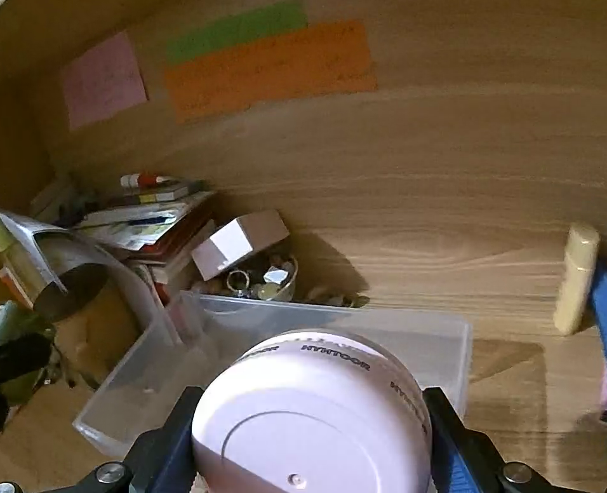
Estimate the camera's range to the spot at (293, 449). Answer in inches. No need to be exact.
3in.
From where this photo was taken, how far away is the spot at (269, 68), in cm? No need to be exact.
The depth is 33cm.
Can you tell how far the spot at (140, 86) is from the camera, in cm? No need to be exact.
Estimated at 38cm.
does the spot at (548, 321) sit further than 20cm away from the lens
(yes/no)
Yes.
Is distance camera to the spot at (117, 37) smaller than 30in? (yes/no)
Yes.
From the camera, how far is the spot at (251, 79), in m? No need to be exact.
That's 0.34m.
